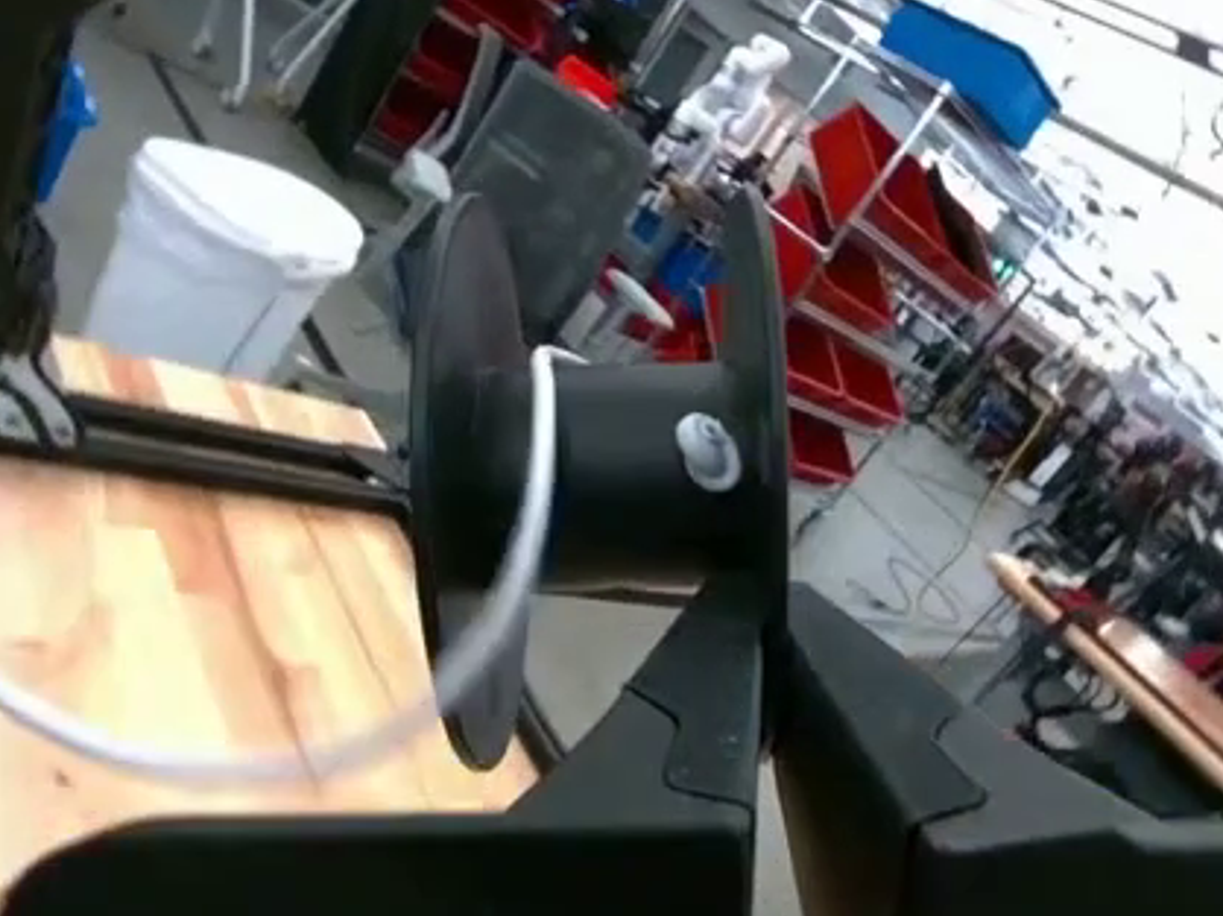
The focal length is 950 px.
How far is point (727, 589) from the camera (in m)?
0.10
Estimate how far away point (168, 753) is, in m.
0.54
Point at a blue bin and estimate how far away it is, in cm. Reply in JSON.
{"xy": [984, 65], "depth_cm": 294.0}
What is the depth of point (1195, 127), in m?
4.22
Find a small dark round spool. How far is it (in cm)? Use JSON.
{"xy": [648, 519], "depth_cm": 11.0}
